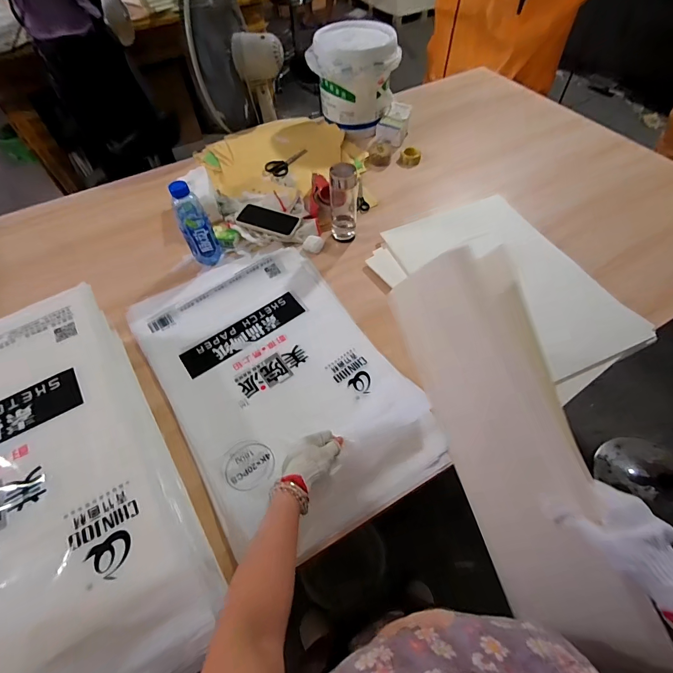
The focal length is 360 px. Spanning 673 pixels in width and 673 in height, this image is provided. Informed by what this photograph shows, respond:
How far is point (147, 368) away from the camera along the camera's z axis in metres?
0.742

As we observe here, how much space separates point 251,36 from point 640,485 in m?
1.923

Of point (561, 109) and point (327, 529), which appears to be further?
point (561, 109)

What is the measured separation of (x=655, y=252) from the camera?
101.7 cm

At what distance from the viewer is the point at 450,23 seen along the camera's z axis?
5.937 feet

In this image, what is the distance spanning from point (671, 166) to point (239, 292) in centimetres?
122.8

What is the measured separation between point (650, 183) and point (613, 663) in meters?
1.163

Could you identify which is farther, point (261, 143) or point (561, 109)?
point (561, 109)

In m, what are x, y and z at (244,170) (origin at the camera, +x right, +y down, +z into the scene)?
(-0.272, -0.491, 1.067)

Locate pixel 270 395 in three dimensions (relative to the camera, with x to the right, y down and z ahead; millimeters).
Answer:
(-130, 117, 708)

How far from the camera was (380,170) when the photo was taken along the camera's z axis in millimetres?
1097

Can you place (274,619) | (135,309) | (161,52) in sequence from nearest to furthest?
1. (274,619)
2. (135,309)
3. (161,52)

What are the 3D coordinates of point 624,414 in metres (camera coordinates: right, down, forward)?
(1.092, 0.295, 1.368)

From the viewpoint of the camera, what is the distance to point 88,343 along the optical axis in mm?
573

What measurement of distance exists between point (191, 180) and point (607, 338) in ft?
3.543

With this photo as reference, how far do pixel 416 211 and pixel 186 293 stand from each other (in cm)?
65.3

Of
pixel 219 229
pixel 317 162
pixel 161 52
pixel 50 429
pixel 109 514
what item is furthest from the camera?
pixel 161 52

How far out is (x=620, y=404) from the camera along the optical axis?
1.383 m

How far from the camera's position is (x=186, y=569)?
0.428m

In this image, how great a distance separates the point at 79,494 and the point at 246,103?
1.253 meters

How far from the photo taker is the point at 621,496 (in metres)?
0.392

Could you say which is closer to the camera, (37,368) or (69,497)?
(69,497)

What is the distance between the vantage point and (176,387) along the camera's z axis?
715 millimetres
